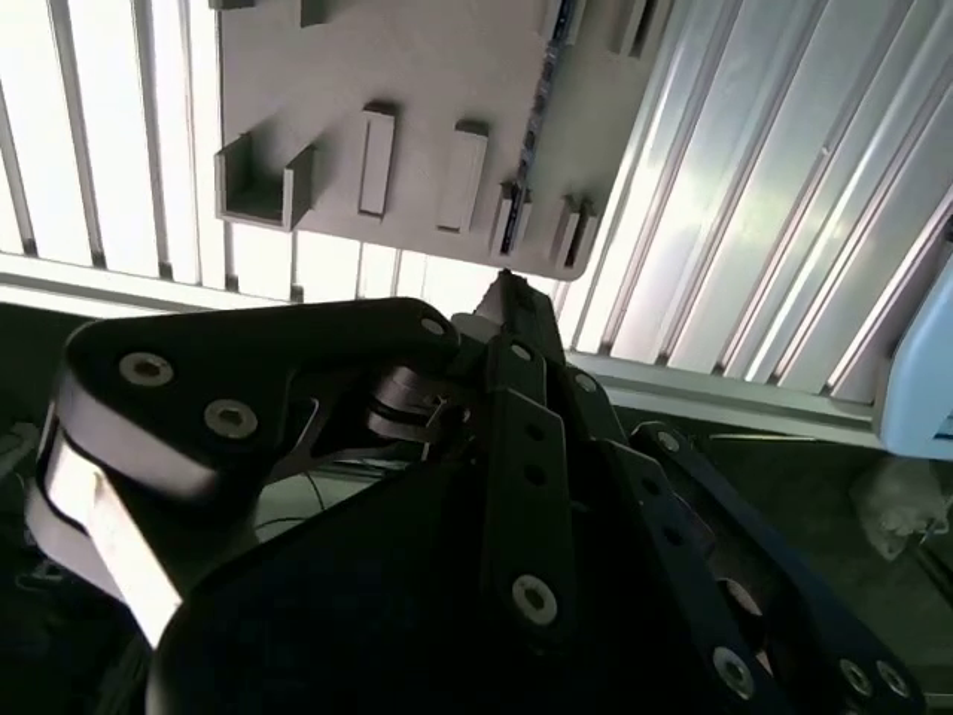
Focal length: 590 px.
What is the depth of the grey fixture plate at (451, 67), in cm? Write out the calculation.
Actual size ≈ 21.0 cm
Opposite edges: (225, 140), (626, 140)
Size in the image = 626 - 225 = 401 px
Depth = focal length * actual size / size in the image = 590 * 21.0 / 401 = 30.9 cm
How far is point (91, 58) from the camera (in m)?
0.294
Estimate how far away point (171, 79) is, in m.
0.299
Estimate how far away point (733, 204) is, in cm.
33.0
